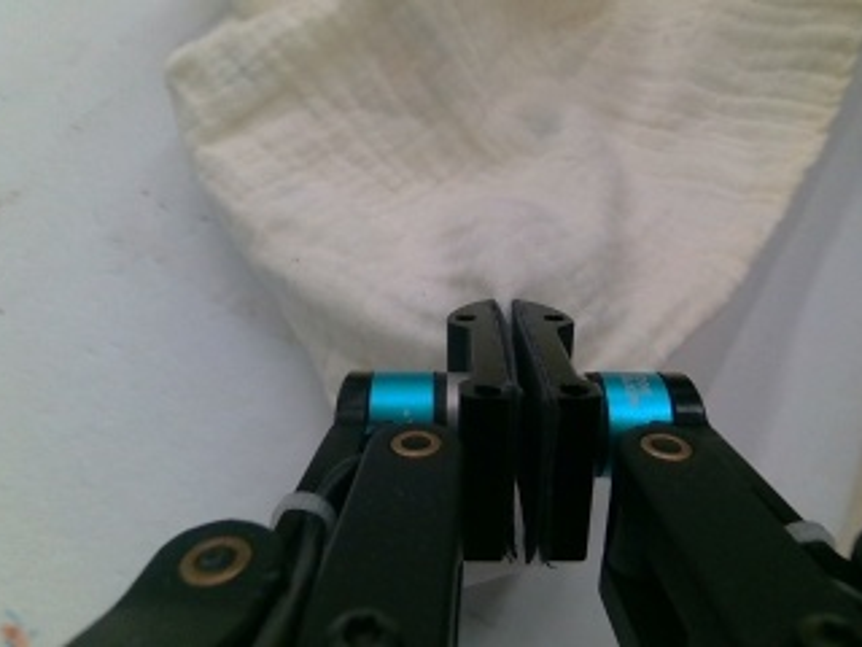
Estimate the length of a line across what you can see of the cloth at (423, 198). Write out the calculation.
Actual span ~ 17.1 cm
Opposite edges: (216, 198), (790, 198)
Span in the image = 790 - 216 = 574 px
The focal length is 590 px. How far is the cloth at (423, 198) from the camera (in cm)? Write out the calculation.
Depth = focal length * actual span / span in the image = 590 * 17.1 / 574 = 17.6 cm
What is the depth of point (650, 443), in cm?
7.3
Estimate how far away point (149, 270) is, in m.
0.176
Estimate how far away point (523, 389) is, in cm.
9.3
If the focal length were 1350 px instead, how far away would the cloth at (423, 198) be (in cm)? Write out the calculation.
Depth = focal length * actual span / span in the image = 1350 * 17.1 / 574 = 40.2 cm
